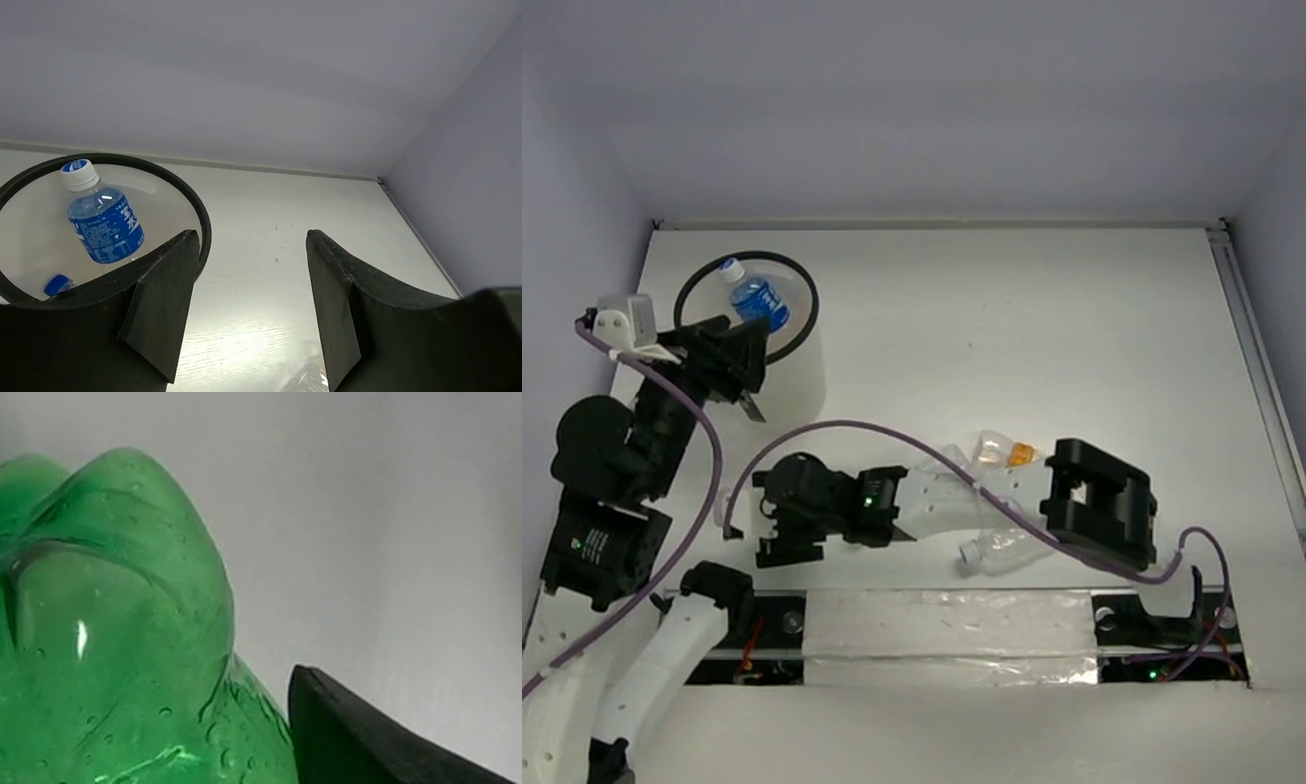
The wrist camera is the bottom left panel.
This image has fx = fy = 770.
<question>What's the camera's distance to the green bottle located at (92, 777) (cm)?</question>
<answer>11.6</answer>
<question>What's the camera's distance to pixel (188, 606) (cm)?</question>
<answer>12.2</answer>
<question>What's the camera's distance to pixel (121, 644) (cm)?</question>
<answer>11.2</answer>
